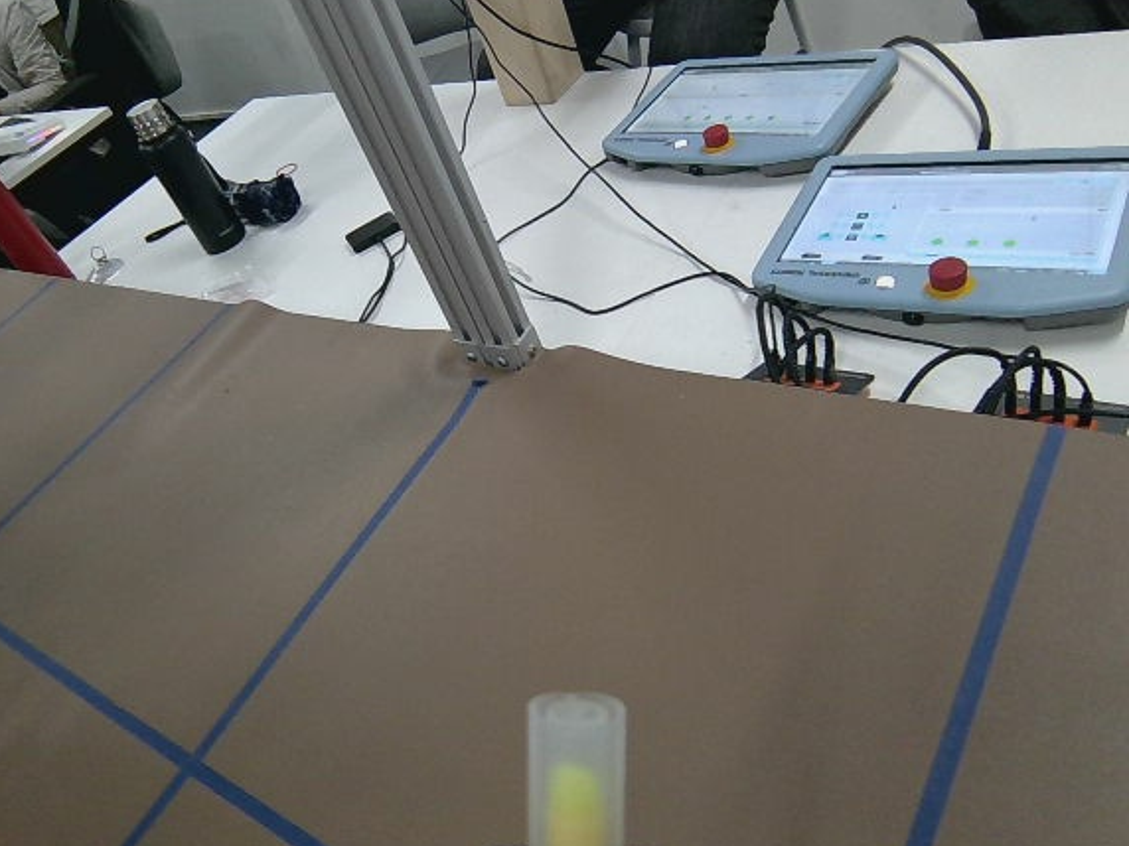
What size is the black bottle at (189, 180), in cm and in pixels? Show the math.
Real size ≈ 23.1 cm
Endpoints: (139, 103), (232, 245)
Size in the image = √((232 − 139)² + (245 − 103)²) = 170 px
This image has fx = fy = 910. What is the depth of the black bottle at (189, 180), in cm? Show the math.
Depth = focal length × real size ÷ size in the image = 910 × 23.1 ÷ 170 = 123.7 cm
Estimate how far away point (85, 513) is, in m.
0.832
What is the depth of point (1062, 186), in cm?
78.6
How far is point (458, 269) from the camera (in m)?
0.690
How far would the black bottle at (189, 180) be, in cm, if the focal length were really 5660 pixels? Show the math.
Depth = focal length × real size ÷ size in the image = 5660 × 23.1 ÷ 170 = 769.1 cm
